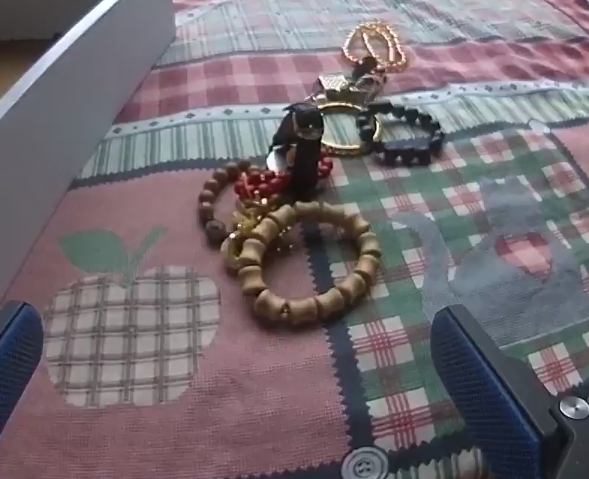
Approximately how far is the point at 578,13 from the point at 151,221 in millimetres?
726

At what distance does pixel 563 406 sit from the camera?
74mm

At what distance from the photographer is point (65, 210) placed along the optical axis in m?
0.316

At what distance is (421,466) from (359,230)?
0.154 metres

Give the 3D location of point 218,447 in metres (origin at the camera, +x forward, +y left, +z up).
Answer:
(0.219, 0.036, -0.108)

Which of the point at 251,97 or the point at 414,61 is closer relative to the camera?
the point at 251,97

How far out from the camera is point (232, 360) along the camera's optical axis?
251 millimetres

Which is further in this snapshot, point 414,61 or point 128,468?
point 414,61

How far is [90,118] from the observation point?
0.341 m

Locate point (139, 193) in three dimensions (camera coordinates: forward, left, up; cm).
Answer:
(33.0, 11.5, 3.3)

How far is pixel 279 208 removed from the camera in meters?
0.322

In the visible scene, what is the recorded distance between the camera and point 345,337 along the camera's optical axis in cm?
26.2

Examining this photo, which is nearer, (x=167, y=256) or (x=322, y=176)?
(x=167, y=256)

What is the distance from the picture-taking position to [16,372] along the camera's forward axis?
0.089m

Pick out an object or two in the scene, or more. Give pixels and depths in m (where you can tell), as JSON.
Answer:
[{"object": "black bracelet", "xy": [407, 134]}, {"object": "box", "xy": [58, 145], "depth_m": 0.303}, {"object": "gold chain", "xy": [377, 47]}, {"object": "brown bead strand", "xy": [212, 197]}, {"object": "quilt", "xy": [501, 70], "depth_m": 0.456}, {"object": "wooden bracelet", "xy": [317, 265]}]

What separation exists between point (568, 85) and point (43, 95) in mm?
529

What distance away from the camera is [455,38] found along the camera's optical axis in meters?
0.497

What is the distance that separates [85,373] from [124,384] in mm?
25
